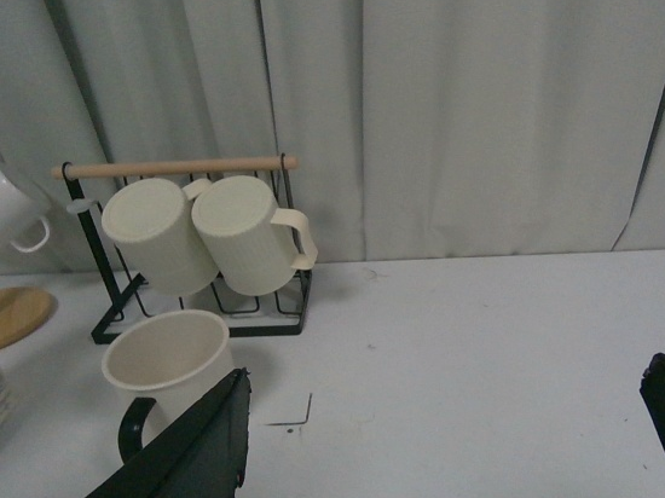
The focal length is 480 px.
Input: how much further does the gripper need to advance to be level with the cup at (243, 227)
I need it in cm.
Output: 30.3 centimeters
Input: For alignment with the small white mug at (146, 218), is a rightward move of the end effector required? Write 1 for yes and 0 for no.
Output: 0
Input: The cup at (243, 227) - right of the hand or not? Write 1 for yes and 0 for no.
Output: 0
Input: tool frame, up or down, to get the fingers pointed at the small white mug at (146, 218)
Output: down
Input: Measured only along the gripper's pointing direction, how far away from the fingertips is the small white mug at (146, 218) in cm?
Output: 31.1 centimeters
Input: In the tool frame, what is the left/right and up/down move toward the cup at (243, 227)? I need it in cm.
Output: left by 13.5 centimeters, then down by 11.4 centimeters
